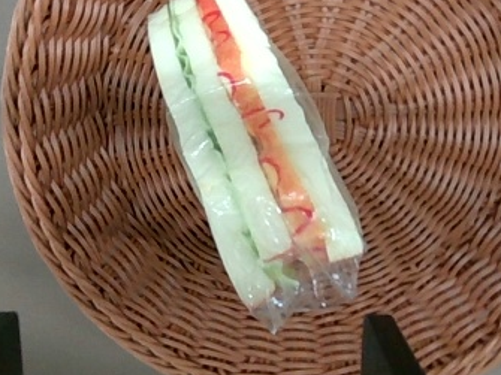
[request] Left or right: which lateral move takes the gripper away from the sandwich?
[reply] left
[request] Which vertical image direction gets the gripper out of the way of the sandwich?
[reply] down
